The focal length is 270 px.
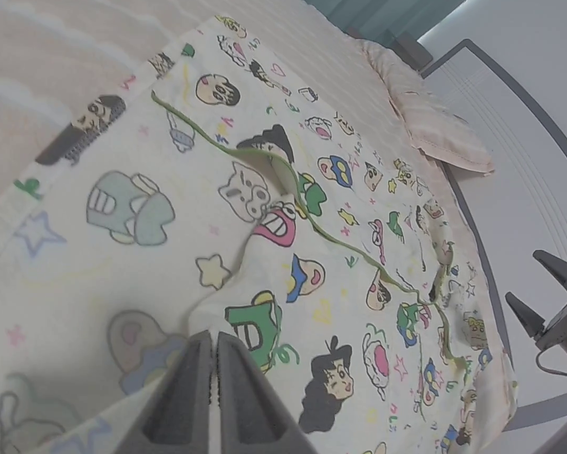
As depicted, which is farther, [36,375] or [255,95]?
[255,95]

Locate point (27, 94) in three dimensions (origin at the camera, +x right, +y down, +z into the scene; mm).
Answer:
(-138, -72, 96)

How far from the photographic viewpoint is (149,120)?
0.150 metres

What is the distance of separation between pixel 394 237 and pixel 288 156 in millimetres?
189

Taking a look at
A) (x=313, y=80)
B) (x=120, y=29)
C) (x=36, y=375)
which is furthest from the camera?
(x=313, y=80)

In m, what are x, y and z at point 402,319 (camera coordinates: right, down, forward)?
(0.121, 0.092, 0.270)

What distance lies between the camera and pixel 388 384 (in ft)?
0.712

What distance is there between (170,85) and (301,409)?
0.233m

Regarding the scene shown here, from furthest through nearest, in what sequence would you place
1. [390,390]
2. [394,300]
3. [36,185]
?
[394,300] → [390,390] → [36,185]

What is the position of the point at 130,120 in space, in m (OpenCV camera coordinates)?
(-0.091, -0.065, 0.140)

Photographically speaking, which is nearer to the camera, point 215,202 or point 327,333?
point 215,202

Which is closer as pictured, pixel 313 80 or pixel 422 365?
pixel 422 365

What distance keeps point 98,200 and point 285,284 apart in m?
0.119

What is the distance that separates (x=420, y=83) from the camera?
1.096 metres

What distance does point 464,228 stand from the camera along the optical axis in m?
0.838

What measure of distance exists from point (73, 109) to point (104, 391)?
0.478 feet

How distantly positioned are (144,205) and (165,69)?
0.396ft

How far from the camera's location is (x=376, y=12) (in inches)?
50.29

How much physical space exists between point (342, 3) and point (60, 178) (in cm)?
167.0

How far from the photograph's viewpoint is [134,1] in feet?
0.620

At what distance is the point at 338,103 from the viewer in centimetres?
43.4

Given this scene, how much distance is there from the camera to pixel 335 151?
309 millimetres

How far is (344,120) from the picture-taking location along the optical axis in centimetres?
37.8
